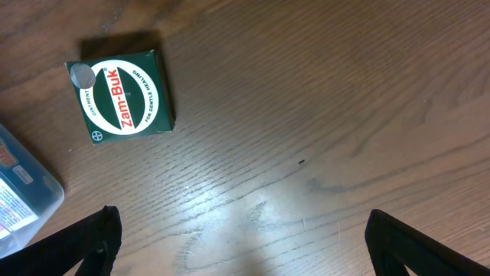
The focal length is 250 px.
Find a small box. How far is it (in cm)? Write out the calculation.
Location: (119, 85)
Edge pixels: (79, 103), (165, 89)
Apparent span = √((165 − 79)² + (103 − 89)²) = 87 px
Physical span ≈ 6.2 cm
Depth = focal length × physical span / apparent span = 250 × 6.2 / 87 = 17.8 cm
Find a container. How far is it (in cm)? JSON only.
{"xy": [31, 190], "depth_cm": 20.1}
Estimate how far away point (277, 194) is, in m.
0.258
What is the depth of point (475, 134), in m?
0.264
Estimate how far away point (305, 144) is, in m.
0.243
